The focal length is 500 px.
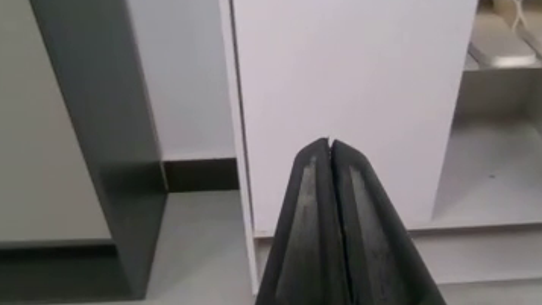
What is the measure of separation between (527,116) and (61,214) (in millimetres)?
831

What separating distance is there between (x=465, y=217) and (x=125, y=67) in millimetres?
586

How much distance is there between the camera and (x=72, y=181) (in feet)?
2.219

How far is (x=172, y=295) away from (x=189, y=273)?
51 mm

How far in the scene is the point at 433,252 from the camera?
84.2 centimetres

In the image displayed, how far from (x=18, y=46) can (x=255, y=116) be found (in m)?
0.273

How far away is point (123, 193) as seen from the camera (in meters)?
0.780

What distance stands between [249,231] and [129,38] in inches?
15.25

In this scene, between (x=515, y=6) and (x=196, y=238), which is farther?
(x=196, y=238)

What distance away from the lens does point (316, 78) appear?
0.588 metres

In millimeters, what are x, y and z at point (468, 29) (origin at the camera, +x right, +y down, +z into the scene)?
(221, -137, 554)

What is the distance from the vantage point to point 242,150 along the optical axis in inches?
25.49

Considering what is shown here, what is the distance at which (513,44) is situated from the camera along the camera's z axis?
2.171 feet

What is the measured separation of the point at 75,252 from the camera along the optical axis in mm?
882

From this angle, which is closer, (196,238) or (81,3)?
(81,3)

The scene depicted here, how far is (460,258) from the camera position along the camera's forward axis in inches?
32.80

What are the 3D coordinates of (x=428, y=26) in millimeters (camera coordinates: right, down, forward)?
(175, -139, 551)

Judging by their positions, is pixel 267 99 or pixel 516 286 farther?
pixel 516 286

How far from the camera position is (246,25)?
547mm

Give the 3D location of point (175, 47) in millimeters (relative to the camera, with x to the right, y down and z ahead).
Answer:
(-165, -181, 883)

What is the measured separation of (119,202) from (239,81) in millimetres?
298
